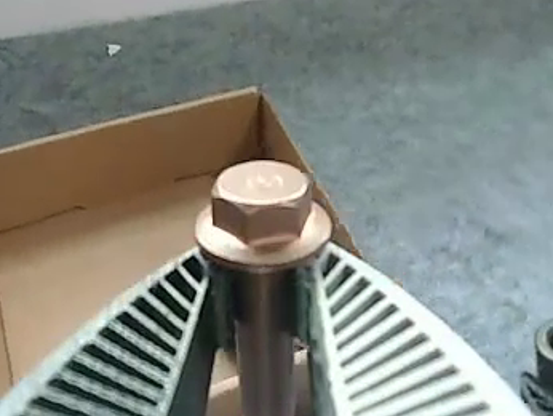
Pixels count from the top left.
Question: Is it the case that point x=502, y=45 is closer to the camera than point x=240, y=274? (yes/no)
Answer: No

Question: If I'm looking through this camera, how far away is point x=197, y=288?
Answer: 114 millimeters

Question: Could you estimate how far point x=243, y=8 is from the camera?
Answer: 505 millimeters

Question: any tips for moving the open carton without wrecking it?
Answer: Support it from underneath and don't squeeze its thin walls hard.

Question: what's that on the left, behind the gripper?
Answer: an open cardboard box

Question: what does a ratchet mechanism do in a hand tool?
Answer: lets it drive one way only

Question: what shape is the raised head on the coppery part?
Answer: hexagonal

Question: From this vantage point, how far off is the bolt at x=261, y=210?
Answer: 108 millimeters

